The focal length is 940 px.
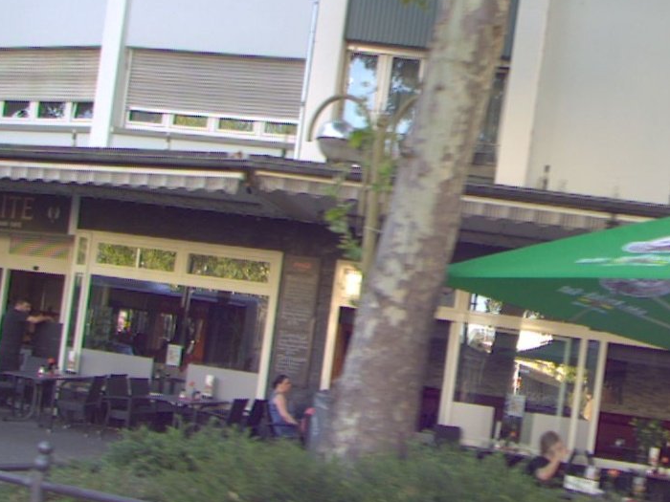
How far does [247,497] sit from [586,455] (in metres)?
8.50

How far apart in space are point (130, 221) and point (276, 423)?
432 cm

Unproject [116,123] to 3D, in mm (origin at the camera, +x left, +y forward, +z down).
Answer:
(3333, 15988, -1852)

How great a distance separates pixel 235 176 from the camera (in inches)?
460

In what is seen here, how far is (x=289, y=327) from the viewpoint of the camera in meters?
14.3

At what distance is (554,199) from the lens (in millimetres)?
10512

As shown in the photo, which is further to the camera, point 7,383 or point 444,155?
point 7,383

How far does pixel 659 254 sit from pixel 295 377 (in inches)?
333

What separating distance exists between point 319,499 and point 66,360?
1063 cm

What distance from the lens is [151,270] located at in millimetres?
15701

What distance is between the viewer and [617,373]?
17.7 meters

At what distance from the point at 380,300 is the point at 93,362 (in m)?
9.31

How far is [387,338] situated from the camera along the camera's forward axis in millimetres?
7077

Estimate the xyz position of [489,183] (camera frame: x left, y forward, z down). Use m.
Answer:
(-2.13, 12.99, -0.90)

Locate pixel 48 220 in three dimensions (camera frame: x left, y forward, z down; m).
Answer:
(4.51, 16.32, -0.40)

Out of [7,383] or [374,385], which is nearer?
[374,385]

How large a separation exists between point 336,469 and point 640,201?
8.14 m

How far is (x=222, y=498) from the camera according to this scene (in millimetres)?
5858

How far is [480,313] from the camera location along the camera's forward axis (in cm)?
1374

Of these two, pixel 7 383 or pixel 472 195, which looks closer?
pixel 472 195

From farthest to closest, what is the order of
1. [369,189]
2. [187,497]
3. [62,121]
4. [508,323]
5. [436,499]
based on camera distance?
[62,121] > [508,323] > [369,189] > [187,497] > [436,499]

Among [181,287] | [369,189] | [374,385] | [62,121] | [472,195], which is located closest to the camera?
[374,385]

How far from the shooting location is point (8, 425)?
14418 millimetres
